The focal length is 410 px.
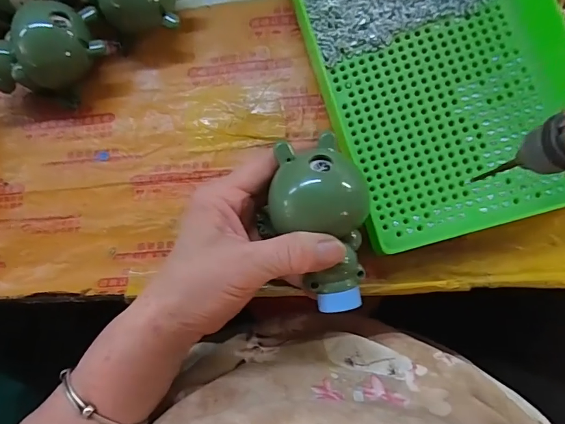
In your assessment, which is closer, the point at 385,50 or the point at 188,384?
the point at 188,384

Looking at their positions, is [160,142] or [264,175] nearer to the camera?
[264,175]

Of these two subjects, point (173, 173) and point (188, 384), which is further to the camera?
point (173, 173)

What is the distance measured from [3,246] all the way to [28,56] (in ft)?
0.477

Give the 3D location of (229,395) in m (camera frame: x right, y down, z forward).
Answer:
(-0.036, 0.123, 0.267)

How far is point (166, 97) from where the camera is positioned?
1.066 ft

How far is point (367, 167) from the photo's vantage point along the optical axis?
30.4cm

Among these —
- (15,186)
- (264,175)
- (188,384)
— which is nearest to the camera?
(264,175)

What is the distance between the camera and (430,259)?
0.306 metres

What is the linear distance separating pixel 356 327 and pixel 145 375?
0.173 m

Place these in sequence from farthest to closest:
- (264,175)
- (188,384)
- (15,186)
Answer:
(15,186) → (188,384) → (264,175)

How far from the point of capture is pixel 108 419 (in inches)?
8.97

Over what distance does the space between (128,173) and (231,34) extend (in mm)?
136

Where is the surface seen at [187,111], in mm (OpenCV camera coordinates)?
(-76, -78, 322)

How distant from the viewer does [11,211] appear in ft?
1.012

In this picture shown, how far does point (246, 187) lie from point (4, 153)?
0.715 ft

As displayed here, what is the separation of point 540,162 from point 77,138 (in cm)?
30.2

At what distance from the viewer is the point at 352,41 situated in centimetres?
31.7

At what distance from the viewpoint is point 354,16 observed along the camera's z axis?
317 millimetres

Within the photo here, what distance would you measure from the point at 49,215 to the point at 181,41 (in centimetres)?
17.4

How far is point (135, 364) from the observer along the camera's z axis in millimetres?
225

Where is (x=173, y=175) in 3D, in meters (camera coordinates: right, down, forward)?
(-0.085, -0.027, 0.314)

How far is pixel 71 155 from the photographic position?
1.037 feet
